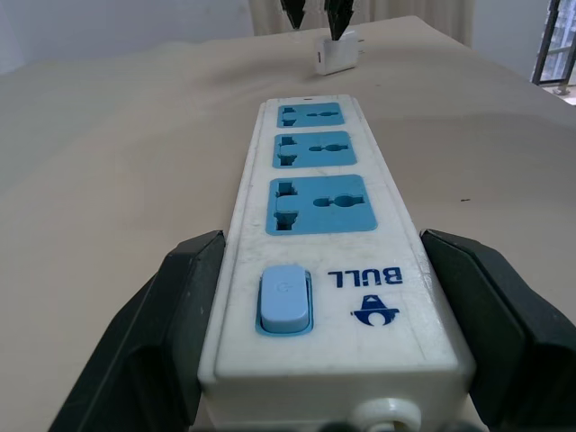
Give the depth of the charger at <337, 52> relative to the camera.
359 millimeters.
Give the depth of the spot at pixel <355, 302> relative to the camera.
81 millimeters.
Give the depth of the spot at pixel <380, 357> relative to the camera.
70 millimeters.
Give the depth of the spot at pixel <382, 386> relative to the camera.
70 millimeters.
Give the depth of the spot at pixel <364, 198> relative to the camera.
118 millimeters.
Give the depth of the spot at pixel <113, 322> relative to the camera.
65 millimeters.
